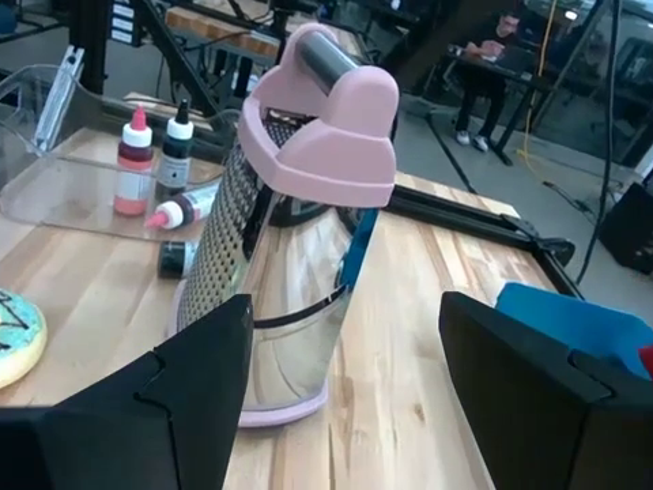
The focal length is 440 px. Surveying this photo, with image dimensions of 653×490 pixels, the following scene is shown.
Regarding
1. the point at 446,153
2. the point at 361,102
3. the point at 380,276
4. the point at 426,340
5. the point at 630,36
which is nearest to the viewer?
the point at 361,102

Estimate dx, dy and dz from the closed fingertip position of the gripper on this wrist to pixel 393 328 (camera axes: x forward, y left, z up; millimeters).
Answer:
(362, -63, -71)

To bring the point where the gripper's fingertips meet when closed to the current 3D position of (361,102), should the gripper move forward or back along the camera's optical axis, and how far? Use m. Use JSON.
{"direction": "forward", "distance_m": 0.100}

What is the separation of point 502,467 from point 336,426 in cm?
29.0

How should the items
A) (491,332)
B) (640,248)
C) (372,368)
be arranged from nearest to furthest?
(491,332)
(372,368)
(640,248)

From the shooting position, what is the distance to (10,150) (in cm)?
38.1

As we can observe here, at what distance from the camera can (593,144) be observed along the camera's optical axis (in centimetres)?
505.2

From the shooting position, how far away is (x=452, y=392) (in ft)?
1.384

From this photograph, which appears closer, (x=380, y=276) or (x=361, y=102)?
(x=361, y=102)

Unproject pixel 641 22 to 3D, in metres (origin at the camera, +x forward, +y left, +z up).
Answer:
(4.436, -3.149, 2.223)

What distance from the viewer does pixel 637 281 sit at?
306.4 centimetres

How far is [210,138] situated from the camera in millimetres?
626

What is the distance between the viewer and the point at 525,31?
4.354m

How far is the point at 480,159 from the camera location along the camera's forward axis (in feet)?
13.819

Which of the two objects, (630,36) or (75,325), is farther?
(630,36)

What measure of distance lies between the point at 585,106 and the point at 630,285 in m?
2.707

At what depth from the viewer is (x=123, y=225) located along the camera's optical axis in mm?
441

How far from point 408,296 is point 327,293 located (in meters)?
0.271

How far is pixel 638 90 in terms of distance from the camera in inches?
186.07

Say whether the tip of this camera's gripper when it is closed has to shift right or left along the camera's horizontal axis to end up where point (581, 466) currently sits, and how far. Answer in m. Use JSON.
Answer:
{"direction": "right", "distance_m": 0.027}

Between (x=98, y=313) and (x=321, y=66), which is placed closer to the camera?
(x=321, y=66)

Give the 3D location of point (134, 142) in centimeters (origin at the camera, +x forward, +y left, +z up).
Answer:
(43.5, 19.2, 10.3)

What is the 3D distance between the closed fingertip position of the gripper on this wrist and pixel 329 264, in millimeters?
161

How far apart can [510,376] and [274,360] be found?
0.232m

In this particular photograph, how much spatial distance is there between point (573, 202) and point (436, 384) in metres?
4.237

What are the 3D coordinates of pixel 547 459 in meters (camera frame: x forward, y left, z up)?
(0.068, -0.034, -0.033)

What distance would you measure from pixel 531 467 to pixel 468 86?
4.859m
